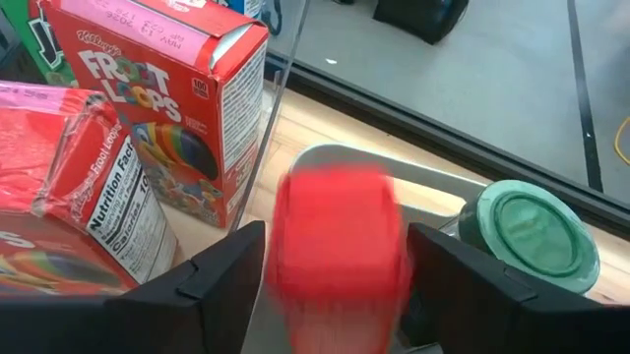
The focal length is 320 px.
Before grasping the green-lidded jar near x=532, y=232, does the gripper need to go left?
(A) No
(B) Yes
A
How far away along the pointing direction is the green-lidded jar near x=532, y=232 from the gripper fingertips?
0.6 centimetres
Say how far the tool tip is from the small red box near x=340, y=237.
0.6 centimetres
